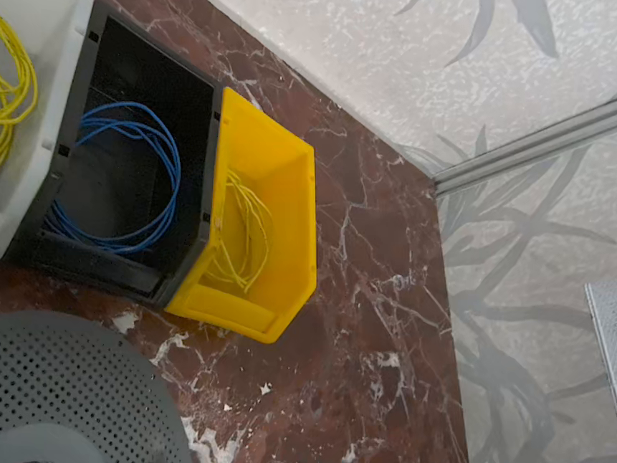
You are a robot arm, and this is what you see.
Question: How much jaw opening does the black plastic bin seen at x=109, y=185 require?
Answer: About 4.6 inches.

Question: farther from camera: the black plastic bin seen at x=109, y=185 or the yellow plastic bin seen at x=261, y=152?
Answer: The yellow plastic bin.

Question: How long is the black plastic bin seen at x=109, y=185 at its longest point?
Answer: About 7.1 inches.

